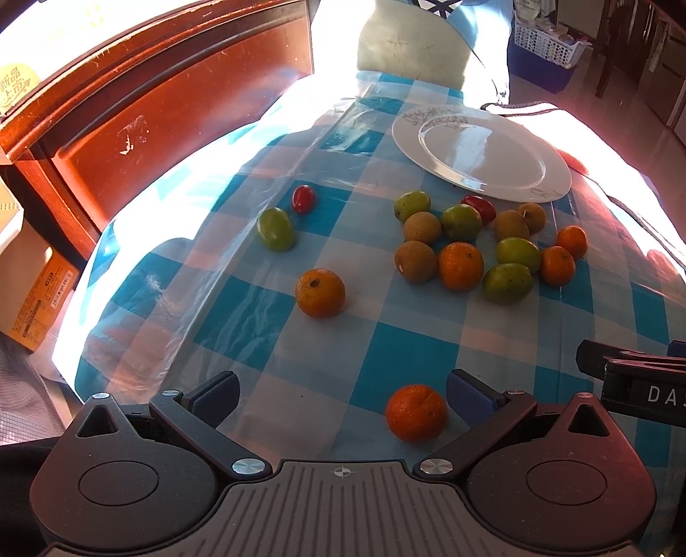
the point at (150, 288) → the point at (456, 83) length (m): 0.50
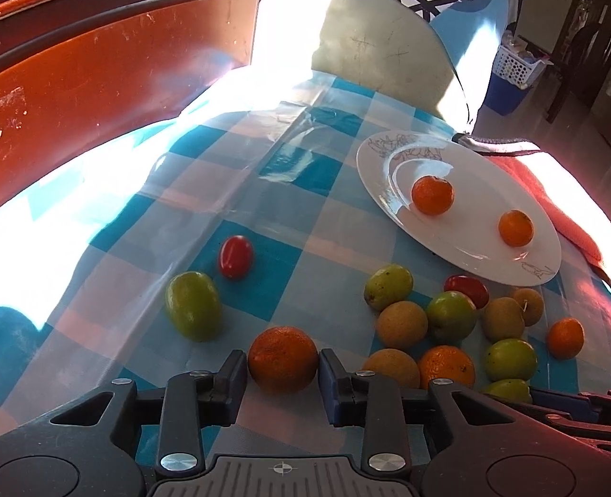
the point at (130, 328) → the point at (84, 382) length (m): 0.04
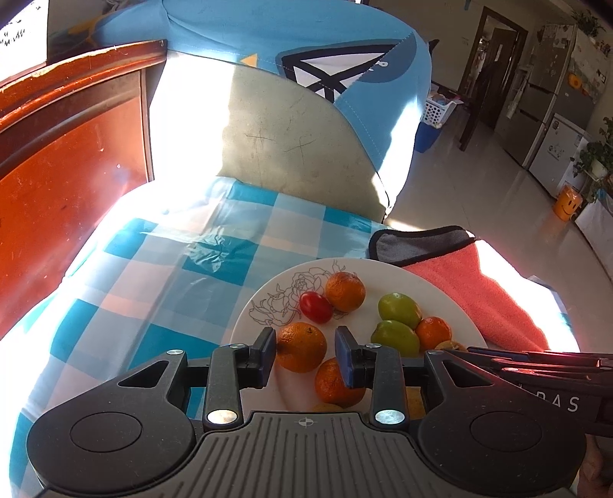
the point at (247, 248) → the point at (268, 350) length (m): 0.16
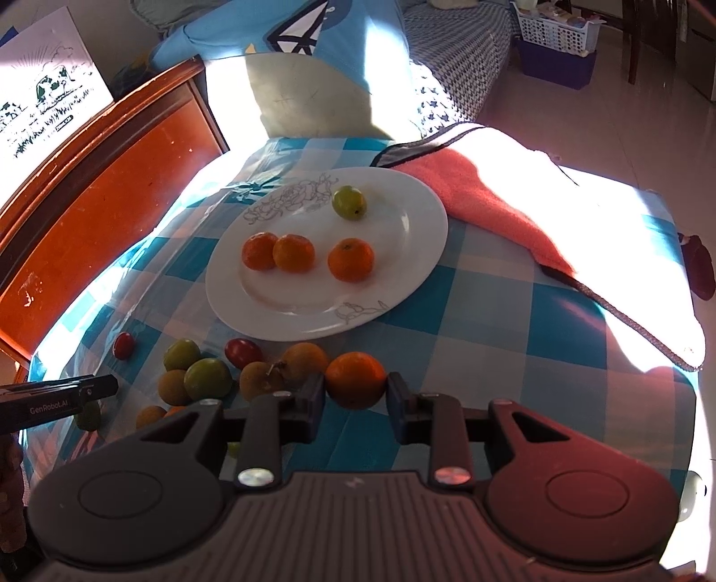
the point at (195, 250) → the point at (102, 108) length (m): 0.28
